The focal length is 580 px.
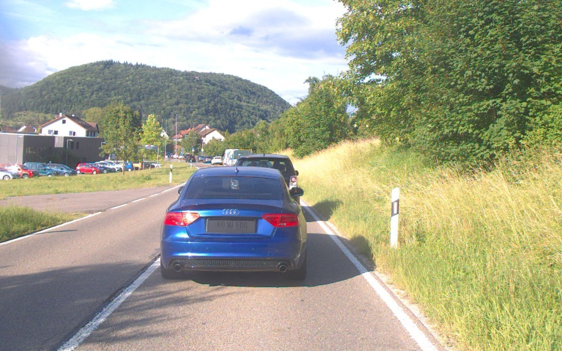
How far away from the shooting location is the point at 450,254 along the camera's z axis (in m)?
8.42

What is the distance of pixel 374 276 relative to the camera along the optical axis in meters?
7.69

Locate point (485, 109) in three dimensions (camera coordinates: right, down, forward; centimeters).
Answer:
(604, -187, 1704)

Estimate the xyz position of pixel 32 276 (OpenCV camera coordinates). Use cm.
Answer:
(-316, 122, 746)

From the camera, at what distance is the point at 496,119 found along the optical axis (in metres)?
17.4

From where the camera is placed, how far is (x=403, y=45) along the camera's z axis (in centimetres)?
2188

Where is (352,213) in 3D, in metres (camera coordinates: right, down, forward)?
(1.78, 0.92, 14.47)

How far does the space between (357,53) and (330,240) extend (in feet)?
53.6

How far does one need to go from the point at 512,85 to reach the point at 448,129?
7.25 ft

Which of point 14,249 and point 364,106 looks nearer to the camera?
point 14,249

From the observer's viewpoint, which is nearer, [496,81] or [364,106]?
[496,81]

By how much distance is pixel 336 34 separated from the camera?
25.9 m

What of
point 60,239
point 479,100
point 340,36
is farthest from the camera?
point 340,36

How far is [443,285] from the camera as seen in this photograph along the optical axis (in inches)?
254

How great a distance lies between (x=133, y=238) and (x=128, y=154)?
49.1 meters

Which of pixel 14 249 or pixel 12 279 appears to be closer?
pixel 12 279

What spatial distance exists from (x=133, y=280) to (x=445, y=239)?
16.0 feet

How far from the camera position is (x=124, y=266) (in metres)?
8.12

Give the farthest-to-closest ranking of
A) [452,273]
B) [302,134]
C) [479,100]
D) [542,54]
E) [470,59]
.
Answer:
[302,134] > [470,59] > [479,100] > [542,54] > [452,273]

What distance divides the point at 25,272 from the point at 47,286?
106 cm

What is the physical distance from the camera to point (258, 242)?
651cm

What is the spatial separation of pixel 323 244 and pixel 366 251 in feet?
3.65

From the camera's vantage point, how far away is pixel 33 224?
12265 mm
